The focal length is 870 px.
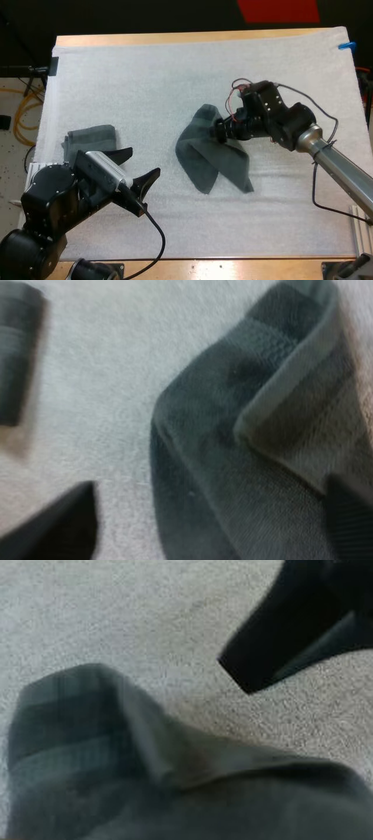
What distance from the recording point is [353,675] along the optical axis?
580mm

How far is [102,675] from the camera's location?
53.9cm

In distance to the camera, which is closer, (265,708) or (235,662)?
(235,662)

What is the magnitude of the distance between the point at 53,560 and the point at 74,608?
0.165ft

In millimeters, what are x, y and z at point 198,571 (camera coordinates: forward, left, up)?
(635, -9, 93)

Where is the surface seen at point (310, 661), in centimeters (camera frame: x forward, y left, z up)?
(38.5, -5.5, 1.7)

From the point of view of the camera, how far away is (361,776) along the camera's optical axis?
52.5 cm

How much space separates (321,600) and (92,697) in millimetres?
209

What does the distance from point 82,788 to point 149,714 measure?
0.066 metres

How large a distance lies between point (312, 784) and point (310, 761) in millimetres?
14

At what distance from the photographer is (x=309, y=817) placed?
0.488 meters

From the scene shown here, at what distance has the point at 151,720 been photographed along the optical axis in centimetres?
51.8

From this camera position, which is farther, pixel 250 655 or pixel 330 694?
pixel 330 694

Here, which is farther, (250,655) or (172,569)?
(172,569)

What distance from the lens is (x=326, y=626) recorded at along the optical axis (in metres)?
0.367

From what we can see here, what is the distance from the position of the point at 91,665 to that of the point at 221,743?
9.6 centimetres

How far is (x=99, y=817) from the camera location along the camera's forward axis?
47.6cm

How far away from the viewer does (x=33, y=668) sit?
0.558 metres

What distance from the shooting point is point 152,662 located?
57.1 cm

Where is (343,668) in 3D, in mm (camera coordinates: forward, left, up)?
(583, -106, 21)

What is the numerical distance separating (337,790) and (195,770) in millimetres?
84
